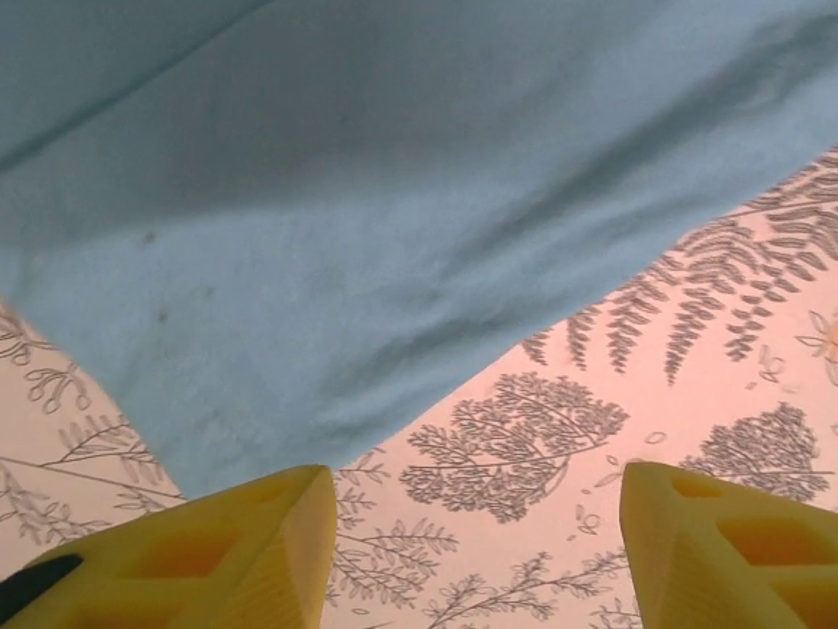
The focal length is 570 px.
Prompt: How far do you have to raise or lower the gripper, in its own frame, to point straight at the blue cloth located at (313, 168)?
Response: Up by 1.3 inches

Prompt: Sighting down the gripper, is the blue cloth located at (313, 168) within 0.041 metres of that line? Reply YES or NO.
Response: NO

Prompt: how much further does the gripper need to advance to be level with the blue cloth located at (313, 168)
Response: Around 3.0 inches

